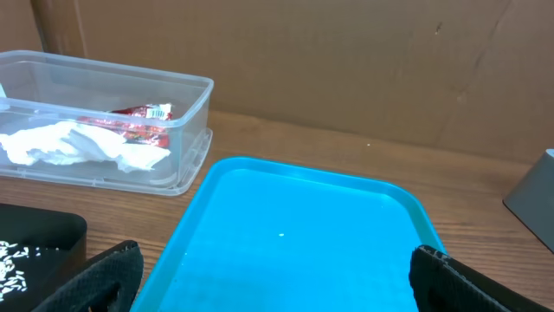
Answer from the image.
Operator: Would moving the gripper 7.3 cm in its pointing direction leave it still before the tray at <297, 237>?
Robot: yep
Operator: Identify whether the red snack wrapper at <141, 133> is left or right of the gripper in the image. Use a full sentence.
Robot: To line up with the red snack wrapper at <141, 133>, the gripper must shift left.
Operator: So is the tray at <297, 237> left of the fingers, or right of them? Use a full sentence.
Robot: To reach the tray at <297, 237>, the hand has to go right.
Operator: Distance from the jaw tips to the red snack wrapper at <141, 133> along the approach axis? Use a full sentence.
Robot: For the fingertips to be even with the red snack wrapper at <141, 133>, the arm must advance 22.7 cm.
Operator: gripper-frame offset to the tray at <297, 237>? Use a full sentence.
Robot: In gripper coordinates, the offset from the fingertips to the tray at <297, 237> is 2.2 cm right, 15.6 cm down and 18.1 cm forward.
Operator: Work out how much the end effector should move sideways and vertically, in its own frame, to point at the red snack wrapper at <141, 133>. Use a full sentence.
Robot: The sideways and vertical offset from the gripper's axis to the red snack wrapper at <141, 133> is 15.6 cm left and 4.5 cm down.
